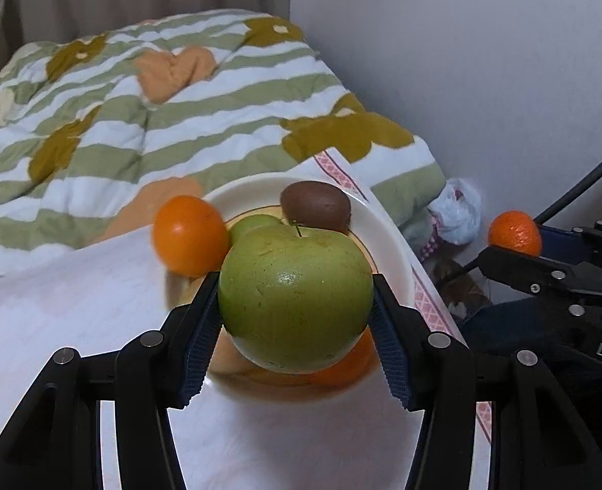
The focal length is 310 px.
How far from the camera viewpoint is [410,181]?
476 millimetres

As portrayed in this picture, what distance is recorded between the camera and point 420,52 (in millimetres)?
609

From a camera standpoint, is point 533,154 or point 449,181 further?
point 449,181

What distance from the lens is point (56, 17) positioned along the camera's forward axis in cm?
65.1

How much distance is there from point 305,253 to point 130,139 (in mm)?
585

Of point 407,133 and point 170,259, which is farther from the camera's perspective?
point 407,133

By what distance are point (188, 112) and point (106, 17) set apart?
0.761 metres

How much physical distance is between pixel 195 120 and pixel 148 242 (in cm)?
42.9

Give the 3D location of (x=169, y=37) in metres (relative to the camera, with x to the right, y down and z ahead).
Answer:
(-0.408, -0.620, 0.744)

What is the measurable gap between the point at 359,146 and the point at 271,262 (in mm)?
430

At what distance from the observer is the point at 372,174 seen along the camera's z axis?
465 mm

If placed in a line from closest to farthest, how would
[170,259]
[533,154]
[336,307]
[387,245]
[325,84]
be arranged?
[336,307] → [170,259] → [387,245] → [533,154] → [325,84]

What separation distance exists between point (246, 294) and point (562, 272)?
13.4cm

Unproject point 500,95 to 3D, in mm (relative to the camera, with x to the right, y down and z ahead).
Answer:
(409, -284, 486)

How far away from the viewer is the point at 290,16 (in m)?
1.011

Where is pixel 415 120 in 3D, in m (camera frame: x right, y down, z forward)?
(0.304, -0.317, 0.736)

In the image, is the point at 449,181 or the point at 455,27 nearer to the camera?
the point at 455,27

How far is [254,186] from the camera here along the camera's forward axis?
10.77 inches

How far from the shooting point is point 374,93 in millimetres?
826

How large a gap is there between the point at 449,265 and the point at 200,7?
1.313 m

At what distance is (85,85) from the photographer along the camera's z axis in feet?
1.969

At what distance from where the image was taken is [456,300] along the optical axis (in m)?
0.746

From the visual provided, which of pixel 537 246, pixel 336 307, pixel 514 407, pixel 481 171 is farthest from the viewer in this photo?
pixel 481 171
